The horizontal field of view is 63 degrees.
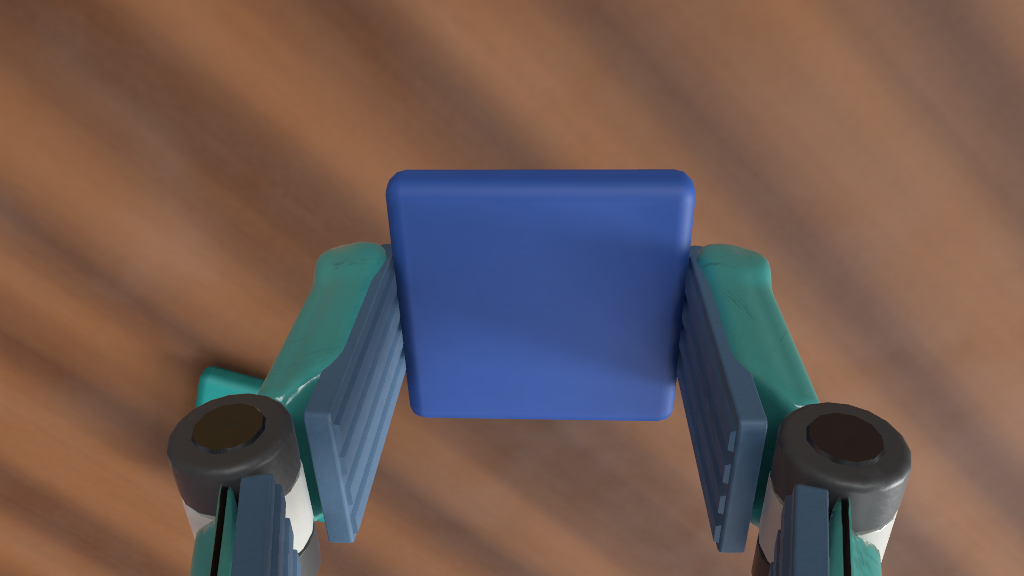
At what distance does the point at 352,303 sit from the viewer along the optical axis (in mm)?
126

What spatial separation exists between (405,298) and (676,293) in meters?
0.044

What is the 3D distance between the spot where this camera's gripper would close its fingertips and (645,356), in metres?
0.020

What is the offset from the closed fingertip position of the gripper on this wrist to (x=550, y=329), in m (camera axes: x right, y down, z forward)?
(0.002, -0.003, 0.005)

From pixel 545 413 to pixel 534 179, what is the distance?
0.147 feet

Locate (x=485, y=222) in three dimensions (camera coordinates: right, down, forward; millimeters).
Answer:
(-4, -10, 130)

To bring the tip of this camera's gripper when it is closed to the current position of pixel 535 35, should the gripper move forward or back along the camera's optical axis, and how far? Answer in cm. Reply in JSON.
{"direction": "forward", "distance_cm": 5.2}

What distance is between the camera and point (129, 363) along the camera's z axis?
0.245m

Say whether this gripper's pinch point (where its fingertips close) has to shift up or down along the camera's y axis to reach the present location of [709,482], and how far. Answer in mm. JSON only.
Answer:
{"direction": "down", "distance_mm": 18}

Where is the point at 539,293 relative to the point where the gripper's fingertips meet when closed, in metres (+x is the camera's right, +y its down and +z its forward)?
(0.000, -0.009, 0.001)

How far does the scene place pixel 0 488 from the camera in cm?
27.7

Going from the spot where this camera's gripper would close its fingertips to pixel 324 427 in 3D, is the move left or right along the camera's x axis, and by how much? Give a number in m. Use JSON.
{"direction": "left", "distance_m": 0.028}

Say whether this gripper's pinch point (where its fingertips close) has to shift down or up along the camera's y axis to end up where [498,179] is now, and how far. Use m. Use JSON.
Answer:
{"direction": "up", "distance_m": 0.027}

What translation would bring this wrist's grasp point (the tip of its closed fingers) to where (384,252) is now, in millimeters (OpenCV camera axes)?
(-25, -16, 3)

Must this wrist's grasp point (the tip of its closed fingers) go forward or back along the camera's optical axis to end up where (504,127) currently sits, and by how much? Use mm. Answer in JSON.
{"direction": "forward", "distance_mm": 64}

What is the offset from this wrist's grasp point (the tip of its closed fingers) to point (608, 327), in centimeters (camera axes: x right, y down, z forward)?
(1.2, -0.3, 0.4)

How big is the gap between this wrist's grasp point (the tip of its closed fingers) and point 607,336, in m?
0.013

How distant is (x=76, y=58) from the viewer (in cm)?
19.6

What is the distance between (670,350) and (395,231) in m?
0.050

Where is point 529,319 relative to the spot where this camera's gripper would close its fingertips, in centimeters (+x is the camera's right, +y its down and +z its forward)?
(-0.1, -0.5, 0.4)
